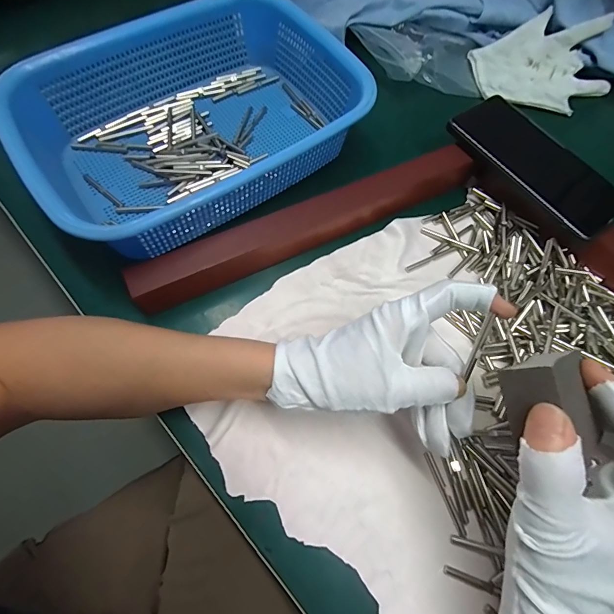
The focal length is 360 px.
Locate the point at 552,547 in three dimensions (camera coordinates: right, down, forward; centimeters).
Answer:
(10.6, 10.3, 16.0)

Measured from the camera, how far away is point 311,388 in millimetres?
210

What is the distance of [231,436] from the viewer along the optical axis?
0.26 meters

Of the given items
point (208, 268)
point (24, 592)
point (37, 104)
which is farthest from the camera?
point (24, 592)

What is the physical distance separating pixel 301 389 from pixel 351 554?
11.8cm

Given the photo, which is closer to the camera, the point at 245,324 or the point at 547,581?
the point at 547,581

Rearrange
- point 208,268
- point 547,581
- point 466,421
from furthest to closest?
point 208,268 > point 466,421 > point 547,581

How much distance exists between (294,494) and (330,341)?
0.11 metres

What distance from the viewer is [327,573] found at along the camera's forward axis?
0.24 metres

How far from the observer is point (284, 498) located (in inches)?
9.82

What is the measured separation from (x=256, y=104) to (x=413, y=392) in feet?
1.12

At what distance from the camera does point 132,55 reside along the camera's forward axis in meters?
0.32

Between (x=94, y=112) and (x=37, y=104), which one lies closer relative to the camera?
(x=37, y=104)

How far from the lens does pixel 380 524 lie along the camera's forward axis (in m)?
0.25

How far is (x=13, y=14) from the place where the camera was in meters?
0.41

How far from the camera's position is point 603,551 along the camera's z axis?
15.9cm

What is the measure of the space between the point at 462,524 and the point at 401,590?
0.06 meters

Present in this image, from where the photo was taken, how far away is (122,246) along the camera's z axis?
26.5 centimetres

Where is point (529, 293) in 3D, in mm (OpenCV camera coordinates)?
(188, -12, 301)

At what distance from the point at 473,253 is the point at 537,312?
71 mm

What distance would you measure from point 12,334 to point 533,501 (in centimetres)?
30.0

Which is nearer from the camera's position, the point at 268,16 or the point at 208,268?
the point at 208,268

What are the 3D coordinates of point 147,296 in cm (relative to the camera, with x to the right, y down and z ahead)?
(-11.7, -0.9, 26.2)
